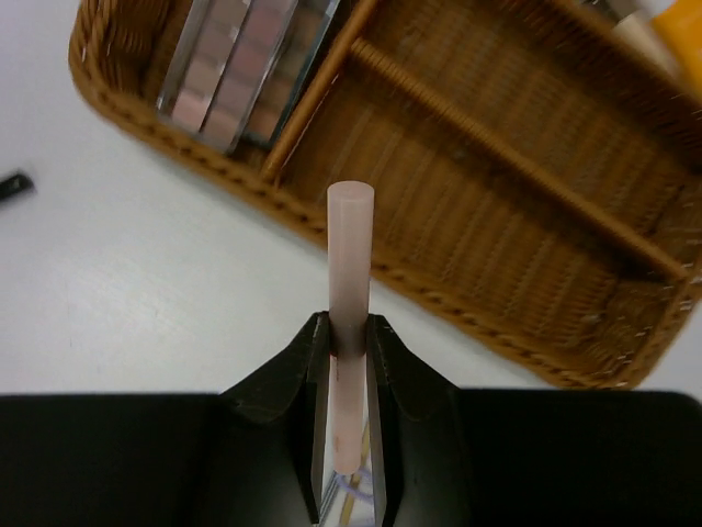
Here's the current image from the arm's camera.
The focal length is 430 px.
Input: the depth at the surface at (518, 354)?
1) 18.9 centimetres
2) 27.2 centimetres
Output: 2)
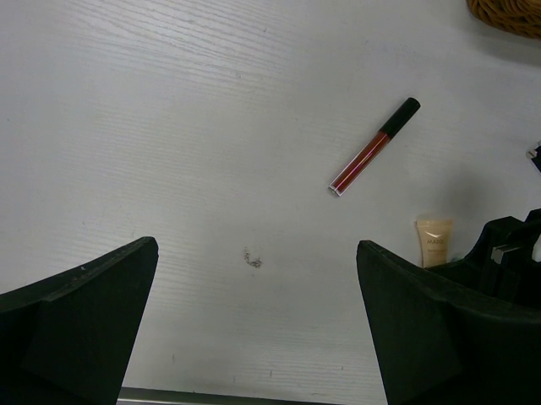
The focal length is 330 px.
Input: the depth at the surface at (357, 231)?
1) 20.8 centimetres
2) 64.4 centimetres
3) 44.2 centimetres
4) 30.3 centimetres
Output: 4)
